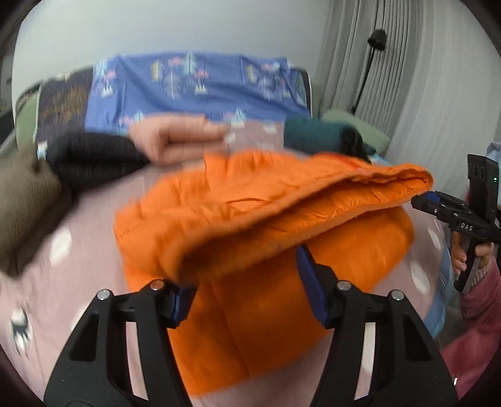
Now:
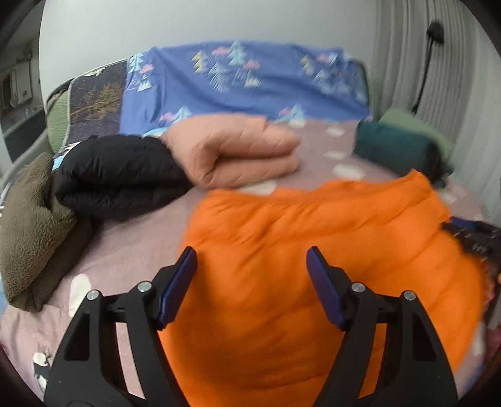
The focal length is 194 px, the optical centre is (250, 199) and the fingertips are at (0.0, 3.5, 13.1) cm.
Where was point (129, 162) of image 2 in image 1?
[106, 142]
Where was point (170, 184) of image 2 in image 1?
[132, 160]
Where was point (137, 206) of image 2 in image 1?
[109, 175]
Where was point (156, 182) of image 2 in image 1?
[123, 158]
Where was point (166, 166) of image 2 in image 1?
[130, 147]
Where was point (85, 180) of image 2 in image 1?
[74, 152]
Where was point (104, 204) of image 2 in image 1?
[86, 172]
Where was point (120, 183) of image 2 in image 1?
[98, 157]
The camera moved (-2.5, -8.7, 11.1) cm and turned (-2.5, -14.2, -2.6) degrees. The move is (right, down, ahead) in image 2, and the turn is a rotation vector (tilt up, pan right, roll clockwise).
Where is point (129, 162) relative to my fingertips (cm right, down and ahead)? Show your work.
In image 1: (106, 142)
Lens distortion: too large to triangulate
Depth by eye ≈ 25.8 cm
Right of the camera ≈ -19.0 cm
Down from the camera ≈ -5.9 cm
From the fingertips = (right, down, depth) - fingertips = (-19.0, -5.9, 25.8) - (0.0, 3.5, 13.1) = (-19.0, -9.4, 12.7) cm
Between the fingers? no
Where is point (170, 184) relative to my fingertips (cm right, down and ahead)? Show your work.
In image 1: (132, 160)
Lens distortion: too large to triangulate
Depth by eye ≈ 29.9 cm
Right of the camera ≈ -13.3 cm
Down from the camera ≈ -2.6 cm
From the fingertips = (right, down, depth) - fingertips = (-13.3, -2.6, 29.9) - (0.0, 3.5, 13.1) = (-13.3, -6.1, 16.8) cm
Between the fingers? no
